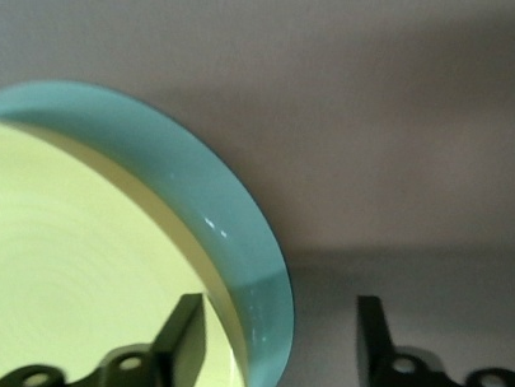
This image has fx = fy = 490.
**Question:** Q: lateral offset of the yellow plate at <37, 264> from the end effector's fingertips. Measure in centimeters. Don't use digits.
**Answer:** Eleven centimetres left.

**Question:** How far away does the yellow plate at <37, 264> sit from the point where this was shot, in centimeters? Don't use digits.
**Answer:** Twenty-one centimetres.

